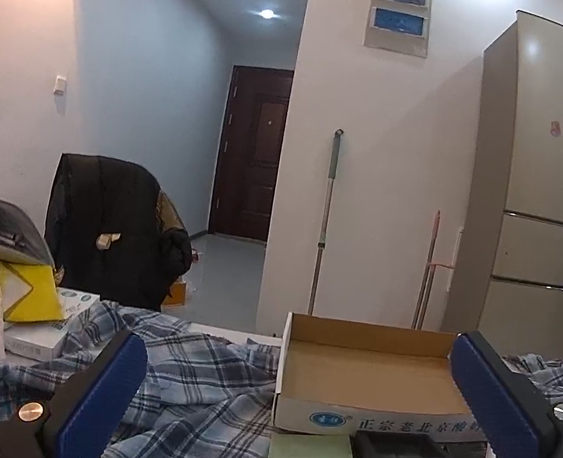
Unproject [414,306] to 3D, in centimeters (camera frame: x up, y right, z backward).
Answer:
(-38.4, 65.6, -170.6)

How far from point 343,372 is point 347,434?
11.6cm

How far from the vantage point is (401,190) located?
5.477 ft

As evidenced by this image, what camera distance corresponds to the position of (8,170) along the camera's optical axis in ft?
4.637

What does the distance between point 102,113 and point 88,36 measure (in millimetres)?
538

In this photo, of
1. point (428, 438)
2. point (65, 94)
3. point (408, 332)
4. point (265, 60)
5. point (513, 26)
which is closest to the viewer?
point (428, 438)

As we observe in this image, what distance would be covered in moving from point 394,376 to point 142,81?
2713mm

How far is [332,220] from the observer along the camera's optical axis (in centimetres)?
174.0

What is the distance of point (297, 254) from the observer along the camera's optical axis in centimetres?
178.7

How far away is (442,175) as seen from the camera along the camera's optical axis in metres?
1.626

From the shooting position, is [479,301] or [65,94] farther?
[65,94]

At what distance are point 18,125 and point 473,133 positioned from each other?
2.237 metres

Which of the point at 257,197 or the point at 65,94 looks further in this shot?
the point at 257,197

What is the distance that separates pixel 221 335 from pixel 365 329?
192 mm

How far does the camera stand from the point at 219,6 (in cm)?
308.0

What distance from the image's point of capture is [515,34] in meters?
1.073

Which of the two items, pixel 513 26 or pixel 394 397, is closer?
pixel 394 397

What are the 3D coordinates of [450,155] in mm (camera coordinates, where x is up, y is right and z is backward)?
(352, 809, -1608)

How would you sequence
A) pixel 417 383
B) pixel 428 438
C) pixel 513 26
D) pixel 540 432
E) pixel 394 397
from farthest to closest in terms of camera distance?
1. pixel 513 26
2. pixel 417 383
3. pixel 394 397
4. pixel 428 438
5. pixel 540 432

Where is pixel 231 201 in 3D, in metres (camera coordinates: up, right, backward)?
(0.338, -0.613, -4.453)

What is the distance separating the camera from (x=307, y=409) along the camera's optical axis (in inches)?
11.29

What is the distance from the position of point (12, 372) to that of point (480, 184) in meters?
1.683

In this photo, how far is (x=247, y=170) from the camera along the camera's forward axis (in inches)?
171.92
